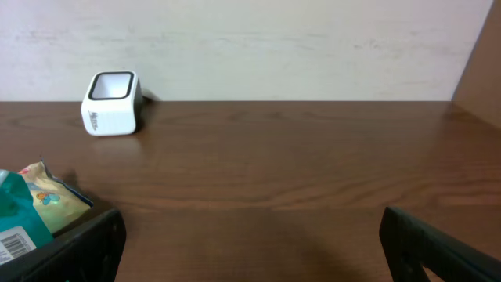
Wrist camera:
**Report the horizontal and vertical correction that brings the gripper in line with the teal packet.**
The move is 163 mm left and 69 mm down.

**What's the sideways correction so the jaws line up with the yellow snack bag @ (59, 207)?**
187 mm left to line up with the yellow snack bag.

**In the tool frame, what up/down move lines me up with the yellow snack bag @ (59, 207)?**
In the gripper's frame, the vertical correction needed to align with the yellow snack bag @ (59, 207) is 92 mm down.

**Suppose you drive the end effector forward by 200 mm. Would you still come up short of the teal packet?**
no

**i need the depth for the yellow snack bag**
I'd say 248 mm.

